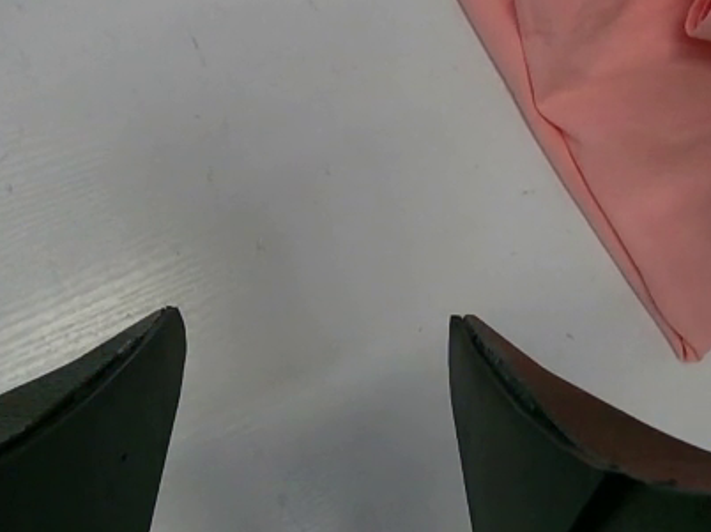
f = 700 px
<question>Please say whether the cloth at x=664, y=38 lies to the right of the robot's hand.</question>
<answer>yes</answer>
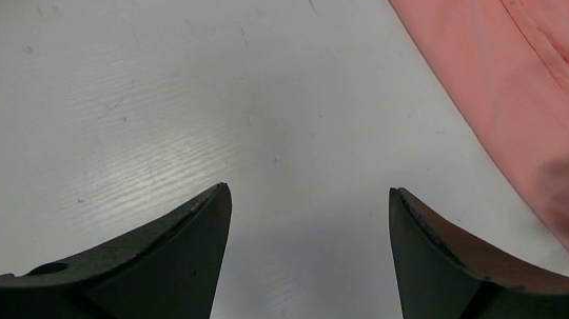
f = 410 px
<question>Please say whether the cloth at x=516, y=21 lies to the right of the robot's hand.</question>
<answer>yes</answer>
